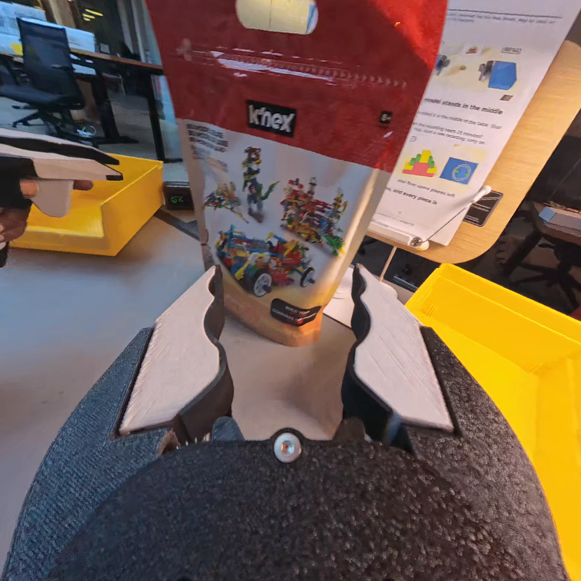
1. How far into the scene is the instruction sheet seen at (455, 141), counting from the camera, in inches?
11.0 inches
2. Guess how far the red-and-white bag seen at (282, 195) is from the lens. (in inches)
10.0 inches
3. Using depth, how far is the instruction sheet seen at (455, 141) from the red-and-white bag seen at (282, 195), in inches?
8.3 inches
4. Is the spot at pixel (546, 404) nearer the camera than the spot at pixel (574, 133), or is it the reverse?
The spot at pixel (546, 404)
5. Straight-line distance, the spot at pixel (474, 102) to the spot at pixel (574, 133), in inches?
50.6 inches
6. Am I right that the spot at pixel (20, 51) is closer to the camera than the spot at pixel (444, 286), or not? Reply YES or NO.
NO
